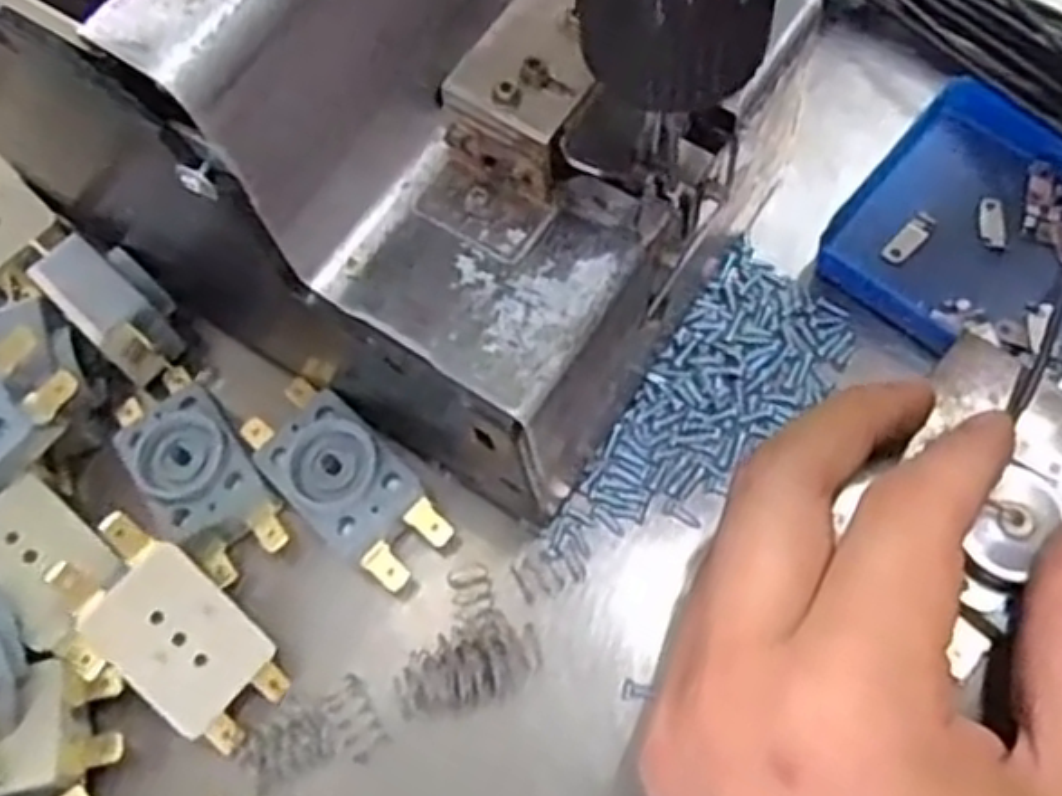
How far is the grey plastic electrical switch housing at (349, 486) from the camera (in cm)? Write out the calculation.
Endpoints: (245, 422), (410, 585)
Physical size ≈ 5.8 cm
Size in pixels = √((410 - 245)² + (585 - 422)²) = 232 px
Focal length ≈ 1100 px
Depth = focal length × physical size / size in pixels = 1100 × 5.8 / 232 = 27.5 cm
